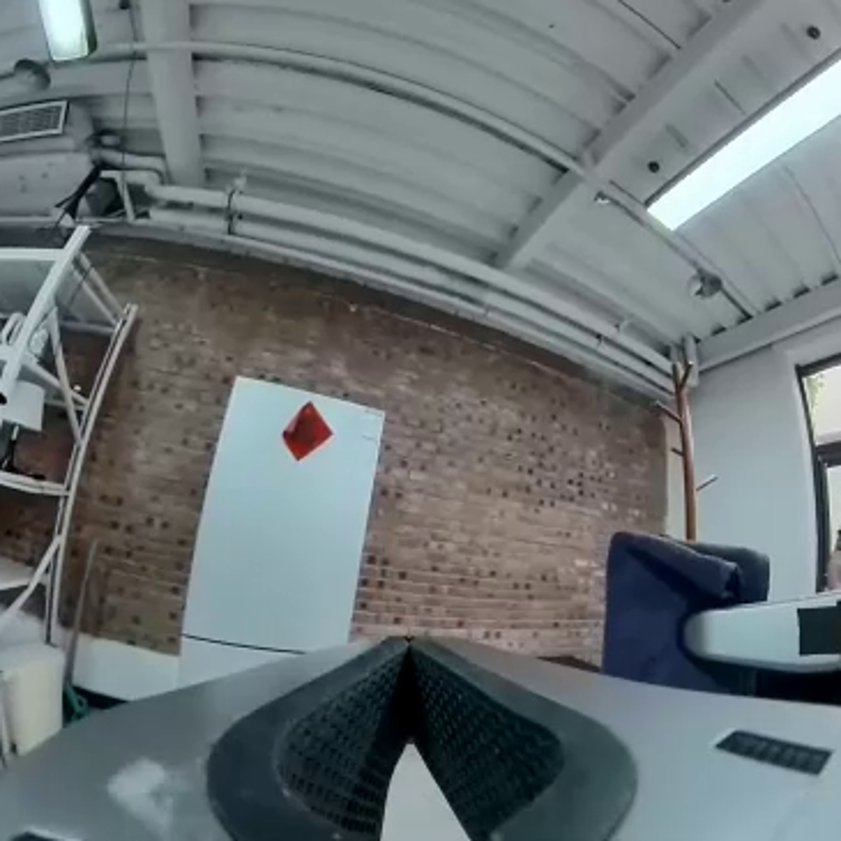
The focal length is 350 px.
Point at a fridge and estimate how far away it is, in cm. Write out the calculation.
Pixel: (273, 528)
Edge pixels: (196, 528), (362, 556)
Apparent span = √((362 − 196)² + (556 − 528)²) = 168 px
Actual span ≈ 53.1 cm
Distance = focal length × actual span / apparent span = 350 × 53.1 / 168 = 110.6 cm
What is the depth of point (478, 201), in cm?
162.9
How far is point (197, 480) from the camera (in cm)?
153.9
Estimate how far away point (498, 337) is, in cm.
221.4
